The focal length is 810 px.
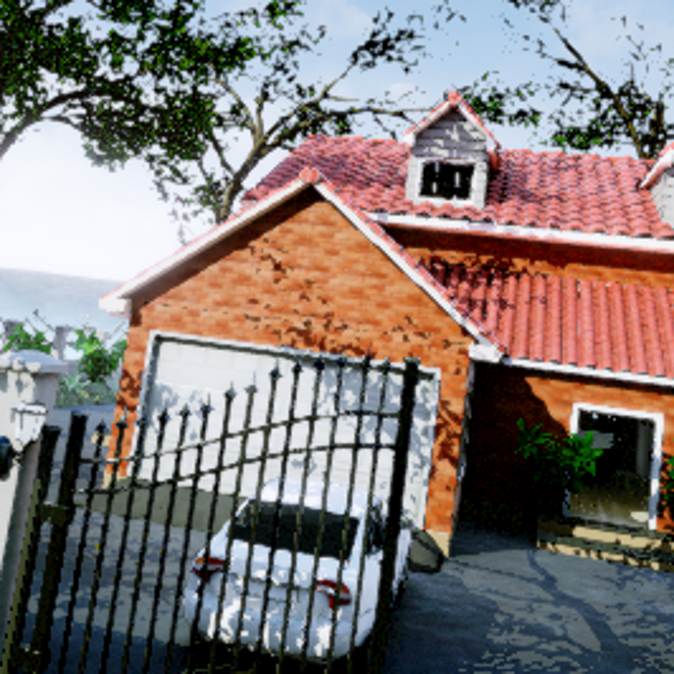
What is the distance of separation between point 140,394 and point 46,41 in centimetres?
1045

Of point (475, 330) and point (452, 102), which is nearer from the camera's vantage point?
point (475, 330)

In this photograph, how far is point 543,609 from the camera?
36.5 feet

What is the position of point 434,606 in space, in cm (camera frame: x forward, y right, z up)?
(1057, 122, -326)

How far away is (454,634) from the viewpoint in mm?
9605

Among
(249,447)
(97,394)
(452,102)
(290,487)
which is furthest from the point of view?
(97,394)

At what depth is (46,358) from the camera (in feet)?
21.7

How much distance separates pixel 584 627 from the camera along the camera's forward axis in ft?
34.7

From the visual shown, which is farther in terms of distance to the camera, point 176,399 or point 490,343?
point 176,399

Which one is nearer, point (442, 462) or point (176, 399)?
point (442, 462)

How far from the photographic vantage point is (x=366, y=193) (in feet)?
66.0

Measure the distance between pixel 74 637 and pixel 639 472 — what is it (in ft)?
73.4

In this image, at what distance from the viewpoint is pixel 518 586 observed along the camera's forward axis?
39.8ft

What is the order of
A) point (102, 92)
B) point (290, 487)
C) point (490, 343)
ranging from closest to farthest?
point (290, 487), point (490, 343), point (102, 92)

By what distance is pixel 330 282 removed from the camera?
1391 cm

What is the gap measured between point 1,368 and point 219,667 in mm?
3389

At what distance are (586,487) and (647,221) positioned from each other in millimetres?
7250

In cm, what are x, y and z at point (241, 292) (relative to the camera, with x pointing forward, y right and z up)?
(1421, -165, 85)

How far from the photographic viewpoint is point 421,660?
28.5 ft

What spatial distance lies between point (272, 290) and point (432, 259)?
655 centimetres

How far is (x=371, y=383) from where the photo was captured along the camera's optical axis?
45.3 ft

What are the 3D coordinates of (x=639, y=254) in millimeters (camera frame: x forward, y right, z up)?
(18625, 7016, 1998)

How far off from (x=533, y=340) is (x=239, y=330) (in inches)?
259
